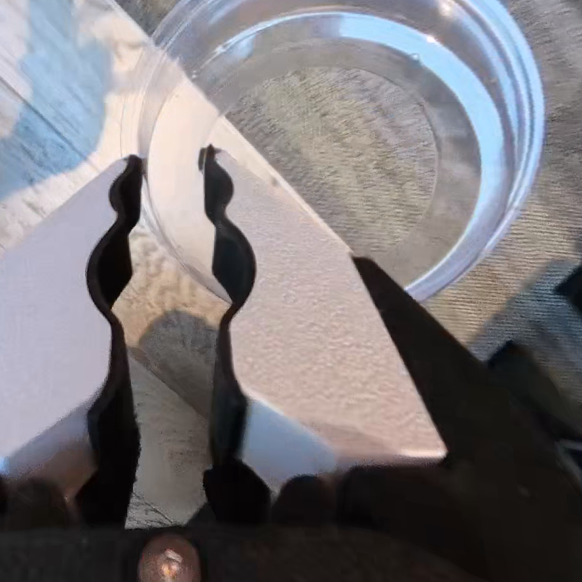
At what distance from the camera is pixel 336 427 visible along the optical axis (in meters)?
0.074

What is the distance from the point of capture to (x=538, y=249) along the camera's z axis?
3.140ft

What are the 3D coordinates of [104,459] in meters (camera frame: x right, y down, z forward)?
(-0.028, 0.024, 0.077)

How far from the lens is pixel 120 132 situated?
643mm

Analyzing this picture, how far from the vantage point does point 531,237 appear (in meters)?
0.944

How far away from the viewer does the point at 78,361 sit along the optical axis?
0.242 ft

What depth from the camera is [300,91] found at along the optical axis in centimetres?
72.2

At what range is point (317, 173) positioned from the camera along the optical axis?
0.777m

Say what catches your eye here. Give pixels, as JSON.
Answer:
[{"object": "clear round plastic shell", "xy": [496, 92]}]

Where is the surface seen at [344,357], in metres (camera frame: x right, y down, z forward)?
(0.006, 0.009, 0.083)

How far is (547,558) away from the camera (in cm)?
6.7
